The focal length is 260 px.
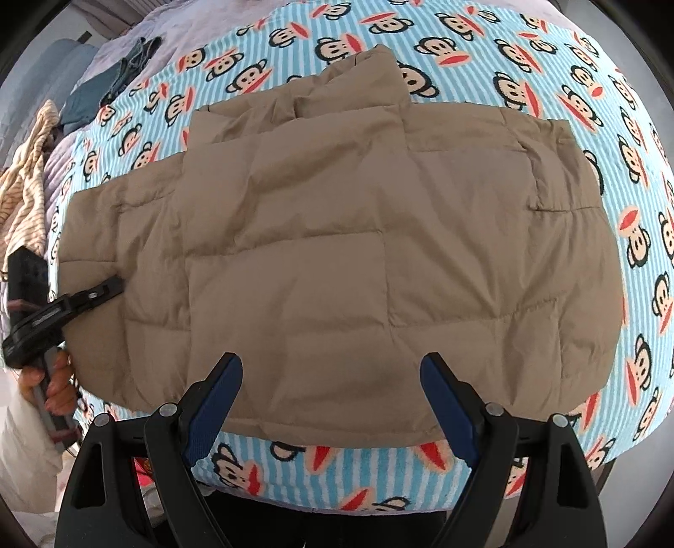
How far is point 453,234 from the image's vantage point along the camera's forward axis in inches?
6.35

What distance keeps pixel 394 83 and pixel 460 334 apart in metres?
0.225

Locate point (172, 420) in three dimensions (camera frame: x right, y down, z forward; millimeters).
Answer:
(-48, 41, 61)

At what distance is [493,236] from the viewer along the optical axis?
15.7cm

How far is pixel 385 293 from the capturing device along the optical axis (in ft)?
0.539

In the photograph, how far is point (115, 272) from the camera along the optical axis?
20.3cm

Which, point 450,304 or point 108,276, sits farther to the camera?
point 108,276

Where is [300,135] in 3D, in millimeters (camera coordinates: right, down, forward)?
(-22, -113, 169)

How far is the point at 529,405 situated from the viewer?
0.469 ft

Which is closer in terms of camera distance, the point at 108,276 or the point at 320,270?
the point at 320,270

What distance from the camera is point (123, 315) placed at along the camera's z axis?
0.681 ft

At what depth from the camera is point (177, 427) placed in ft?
0.199

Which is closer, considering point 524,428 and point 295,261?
point 524,428

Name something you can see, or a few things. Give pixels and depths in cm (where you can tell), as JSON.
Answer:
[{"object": "monkey-print blanket", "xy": [590, 105]}, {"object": "tan puffer jacket", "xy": [337, 235], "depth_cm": 17.2}]

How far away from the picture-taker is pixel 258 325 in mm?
172

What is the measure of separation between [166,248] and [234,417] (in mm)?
152

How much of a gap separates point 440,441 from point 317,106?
31.2 cm

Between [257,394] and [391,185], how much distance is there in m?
0.178
